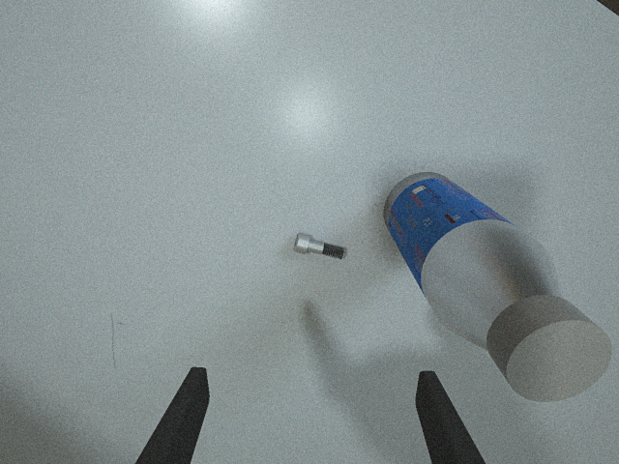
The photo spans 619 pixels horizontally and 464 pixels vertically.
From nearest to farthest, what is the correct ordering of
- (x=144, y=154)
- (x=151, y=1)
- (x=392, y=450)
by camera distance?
1. (x=151, y=1)
2. (x=144, y=154)
3. (x=392, y=450)

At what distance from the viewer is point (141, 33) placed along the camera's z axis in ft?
0.64

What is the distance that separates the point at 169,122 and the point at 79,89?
4.9cm

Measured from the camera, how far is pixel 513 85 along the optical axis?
207mm

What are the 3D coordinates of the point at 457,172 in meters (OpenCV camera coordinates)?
(0.089, -0.035, 0.225)

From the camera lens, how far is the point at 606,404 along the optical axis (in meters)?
0.30

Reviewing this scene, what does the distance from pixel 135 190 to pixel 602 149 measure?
0.28 metres

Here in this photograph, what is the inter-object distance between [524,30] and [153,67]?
7.71 inches

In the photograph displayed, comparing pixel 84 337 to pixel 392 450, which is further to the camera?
pixel 392 450

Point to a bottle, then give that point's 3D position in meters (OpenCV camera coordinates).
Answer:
(495,288), at (0.061, 0.019, 0.124)

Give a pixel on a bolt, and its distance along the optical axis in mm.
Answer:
(316, 246), 231 mm

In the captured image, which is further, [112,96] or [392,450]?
[392,450]

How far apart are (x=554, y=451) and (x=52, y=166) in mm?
433

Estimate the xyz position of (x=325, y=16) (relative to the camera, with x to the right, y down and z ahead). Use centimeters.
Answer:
(0.8, -11.0, 19.2)

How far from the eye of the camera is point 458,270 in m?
0.14

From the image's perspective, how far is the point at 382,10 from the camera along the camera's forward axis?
192 mm

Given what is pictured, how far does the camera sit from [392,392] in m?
0.29

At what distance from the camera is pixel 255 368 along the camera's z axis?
0.28 m

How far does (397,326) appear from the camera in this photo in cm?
26.7
